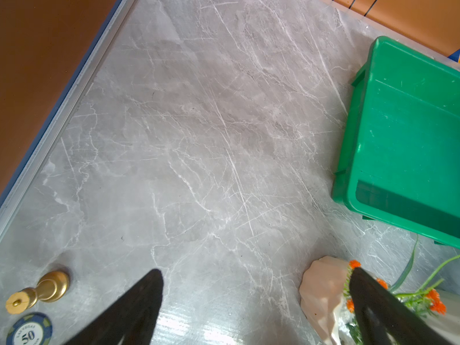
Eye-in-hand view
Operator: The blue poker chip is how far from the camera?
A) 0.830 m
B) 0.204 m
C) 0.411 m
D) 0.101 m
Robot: B
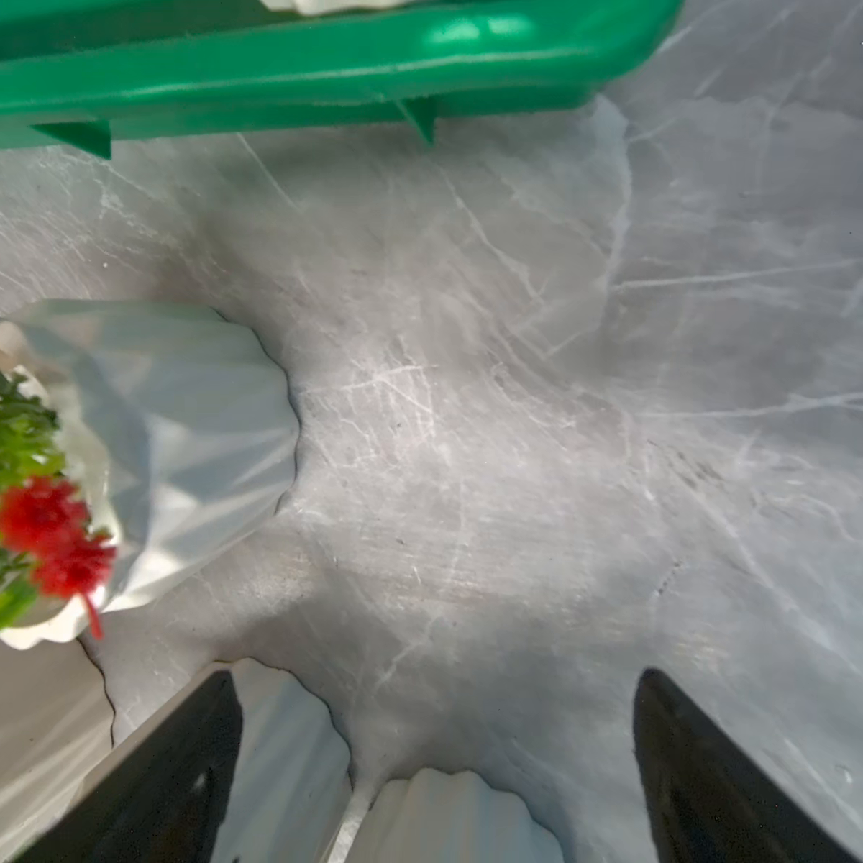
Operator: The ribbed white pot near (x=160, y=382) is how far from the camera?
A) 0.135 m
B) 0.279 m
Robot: A
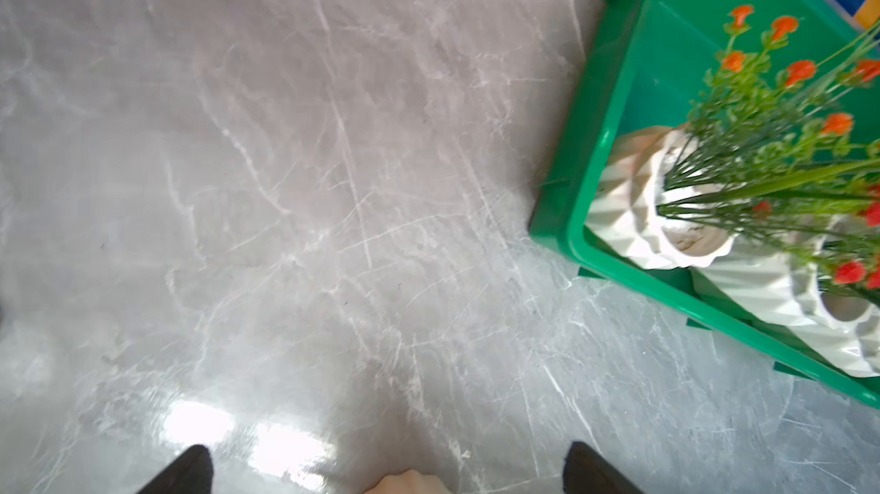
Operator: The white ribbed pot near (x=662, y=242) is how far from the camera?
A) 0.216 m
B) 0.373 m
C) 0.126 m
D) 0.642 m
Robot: A
